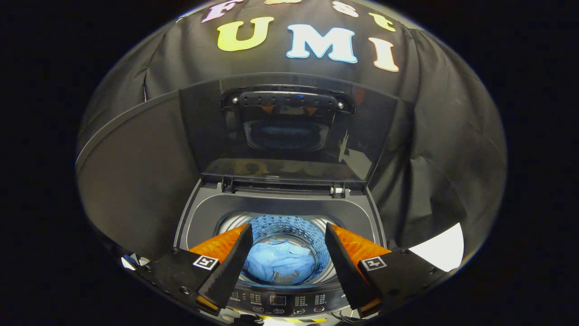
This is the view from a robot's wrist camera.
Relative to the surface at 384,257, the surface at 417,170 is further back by 22 inches.
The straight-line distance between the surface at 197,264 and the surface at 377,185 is 43 inches.
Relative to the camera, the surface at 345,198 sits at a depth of 9 inches.
